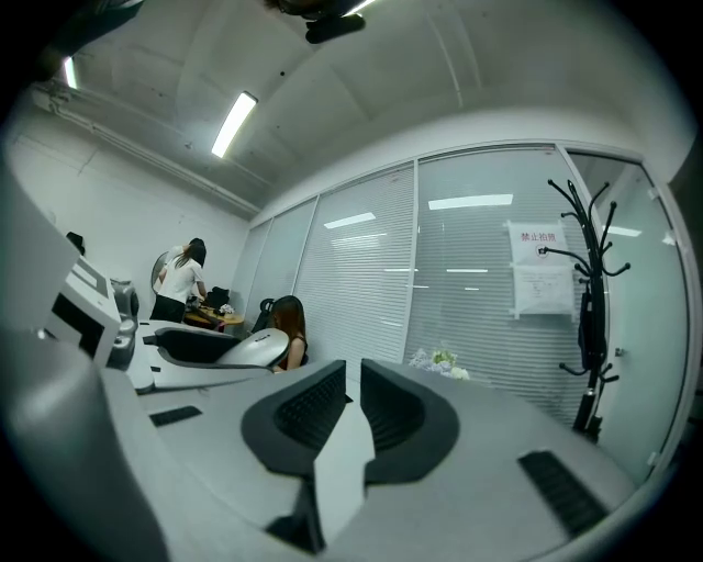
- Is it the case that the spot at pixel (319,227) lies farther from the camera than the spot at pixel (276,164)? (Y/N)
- N
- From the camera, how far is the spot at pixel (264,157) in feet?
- approx. 8.0 ft
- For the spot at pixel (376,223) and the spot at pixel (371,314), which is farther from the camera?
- the spot at pixel (376,223)
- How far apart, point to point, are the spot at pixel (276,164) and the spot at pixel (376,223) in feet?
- approx. 9.1 ft
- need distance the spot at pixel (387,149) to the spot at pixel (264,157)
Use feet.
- approx. 8.2 ft
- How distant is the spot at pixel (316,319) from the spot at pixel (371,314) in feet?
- approx. 1.6 ft
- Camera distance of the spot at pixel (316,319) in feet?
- approx. 4.0 ft
